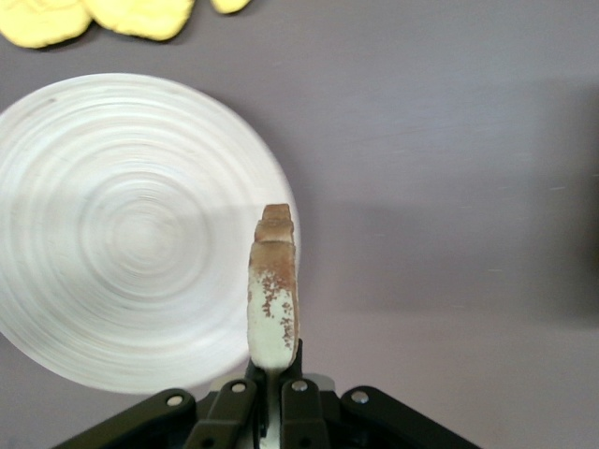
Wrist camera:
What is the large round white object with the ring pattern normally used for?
Serving food
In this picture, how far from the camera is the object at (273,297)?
135 mm
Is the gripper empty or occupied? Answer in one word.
Occupied
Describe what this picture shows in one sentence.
A black gripper holds a narrow brown and off-white object near the edge of a round white plate on a grey surface, with some yellow pieces at the top left.
